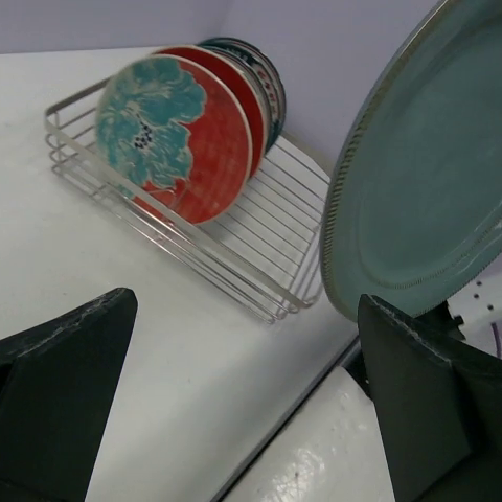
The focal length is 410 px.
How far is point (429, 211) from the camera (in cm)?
25.6
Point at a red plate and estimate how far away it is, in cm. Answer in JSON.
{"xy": [205, 58], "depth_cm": 51.0}
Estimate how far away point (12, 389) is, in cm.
7.8
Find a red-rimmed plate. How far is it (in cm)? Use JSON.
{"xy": [173, 131], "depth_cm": 53.2}
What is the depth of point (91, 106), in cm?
67.0
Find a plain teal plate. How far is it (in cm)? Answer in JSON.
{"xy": [452, 159], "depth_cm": 23.9}
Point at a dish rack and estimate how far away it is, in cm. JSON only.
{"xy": [256, 251], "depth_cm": 65.9}
